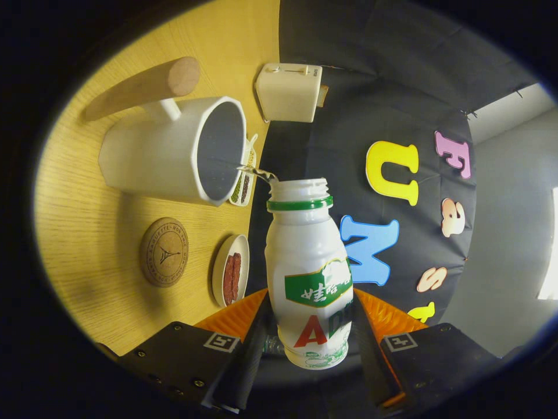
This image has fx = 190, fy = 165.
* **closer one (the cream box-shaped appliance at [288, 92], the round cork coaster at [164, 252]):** round cork coaster
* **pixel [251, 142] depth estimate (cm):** 45.6
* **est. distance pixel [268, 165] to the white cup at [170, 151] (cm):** 62.5
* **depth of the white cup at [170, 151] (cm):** 9.4
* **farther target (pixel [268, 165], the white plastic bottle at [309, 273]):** pixel [268, 165]
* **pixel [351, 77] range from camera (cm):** 63.2
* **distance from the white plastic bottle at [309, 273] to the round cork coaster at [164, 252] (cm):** 17.4
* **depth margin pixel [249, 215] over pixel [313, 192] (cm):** 49.9
